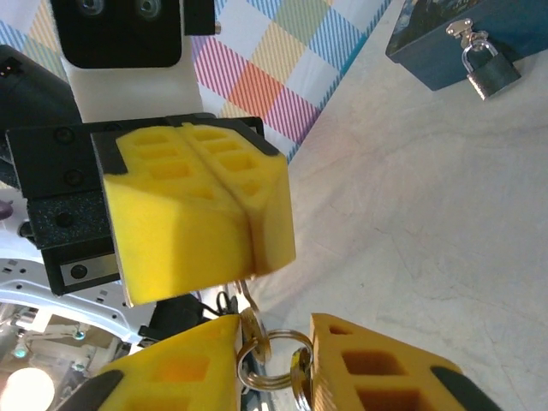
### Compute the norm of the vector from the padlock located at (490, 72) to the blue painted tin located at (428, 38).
64 mm.

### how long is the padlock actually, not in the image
49 mm.

